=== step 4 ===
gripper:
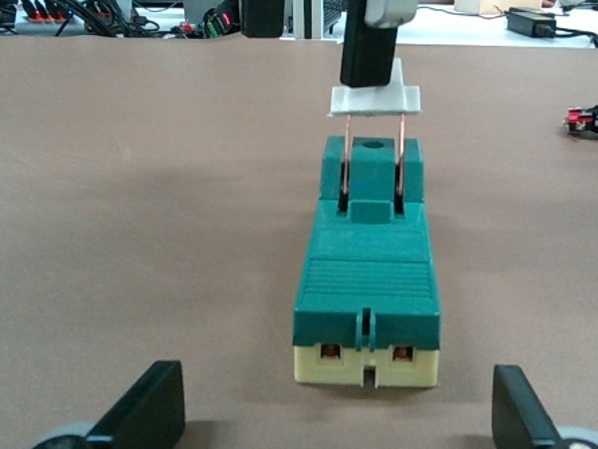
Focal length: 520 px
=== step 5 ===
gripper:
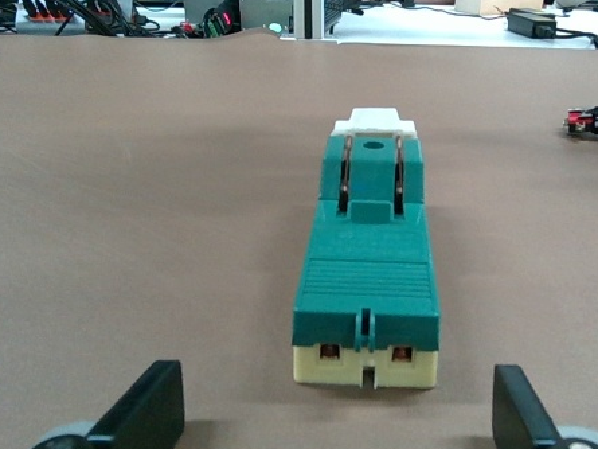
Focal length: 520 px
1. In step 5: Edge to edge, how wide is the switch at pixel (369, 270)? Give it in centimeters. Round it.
4
